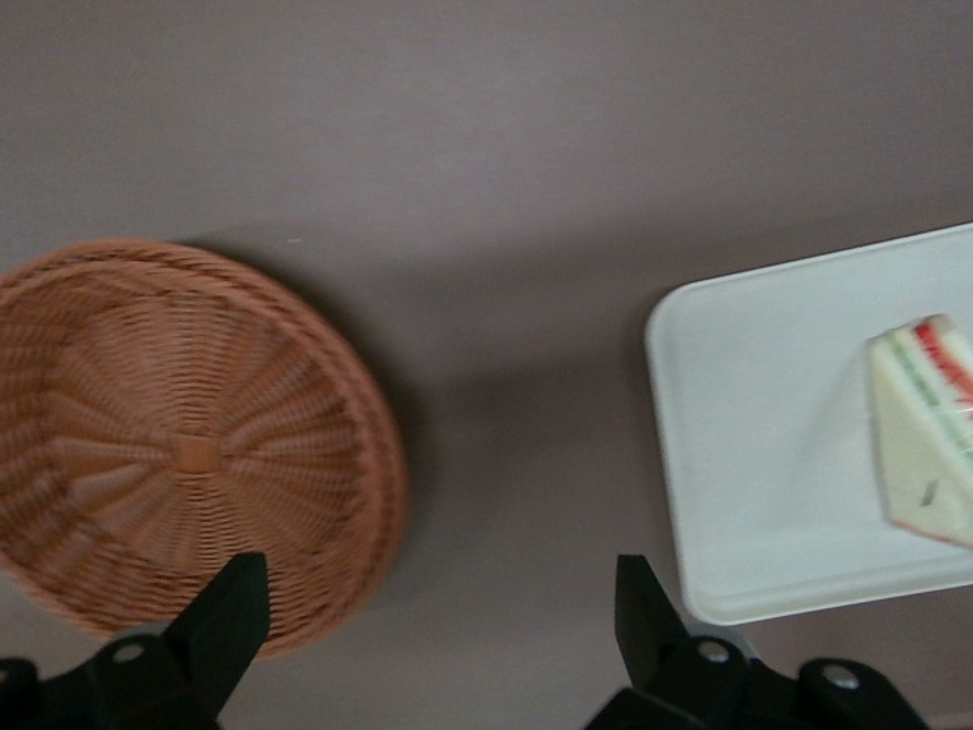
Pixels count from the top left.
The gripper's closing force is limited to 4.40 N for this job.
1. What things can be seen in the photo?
A wicker basket, a white tray, a sandwich-like wedge and black gripper fingers.
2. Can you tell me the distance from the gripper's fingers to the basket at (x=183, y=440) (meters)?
0.311 m.
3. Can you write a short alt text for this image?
A robot gripper hovers over a surface holding a round woven basket and a white tray with a sandwich-like wedge on it.
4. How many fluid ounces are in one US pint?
16 US fluid ounces
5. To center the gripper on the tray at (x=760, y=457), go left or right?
Right.
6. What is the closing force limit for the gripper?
4.40 N
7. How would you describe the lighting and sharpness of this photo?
The lighting is dim with soft shadows, and the image is slightly blurry and grainy.
